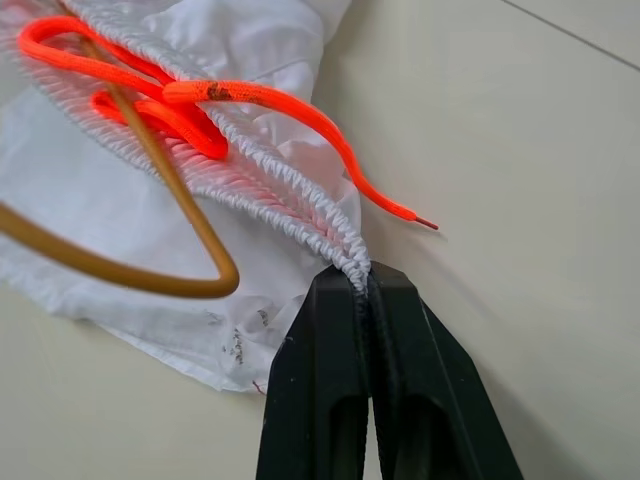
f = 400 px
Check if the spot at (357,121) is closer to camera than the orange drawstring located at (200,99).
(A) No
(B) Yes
A
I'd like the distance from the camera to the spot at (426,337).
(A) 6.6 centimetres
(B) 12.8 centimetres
A
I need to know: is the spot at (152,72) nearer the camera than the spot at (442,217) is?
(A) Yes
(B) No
A
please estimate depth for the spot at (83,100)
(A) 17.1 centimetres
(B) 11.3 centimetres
B
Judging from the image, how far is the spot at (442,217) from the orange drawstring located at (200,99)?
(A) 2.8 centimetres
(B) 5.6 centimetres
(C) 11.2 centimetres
C
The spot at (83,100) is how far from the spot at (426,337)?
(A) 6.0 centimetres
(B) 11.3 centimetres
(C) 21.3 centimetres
B
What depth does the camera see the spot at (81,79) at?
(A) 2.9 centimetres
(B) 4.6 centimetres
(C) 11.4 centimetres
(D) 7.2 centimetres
C
